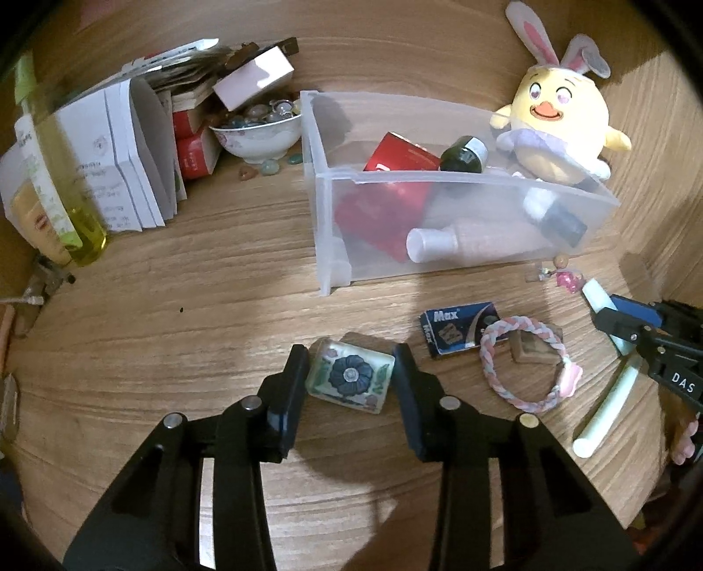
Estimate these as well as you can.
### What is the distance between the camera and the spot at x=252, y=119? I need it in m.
I'd estimate 0.198 meters.

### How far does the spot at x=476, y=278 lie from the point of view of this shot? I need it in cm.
It's 17.3 centimeters away.

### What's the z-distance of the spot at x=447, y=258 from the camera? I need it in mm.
Somewhere near 162 millimeters.

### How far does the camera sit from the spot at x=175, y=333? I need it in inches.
I'd say 5.3 inches.

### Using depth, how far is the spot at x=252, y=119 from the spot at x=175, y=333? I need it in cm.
Just about 18.9 centimeters.

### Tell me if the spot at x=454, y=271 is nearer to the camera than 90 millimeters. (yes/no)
No

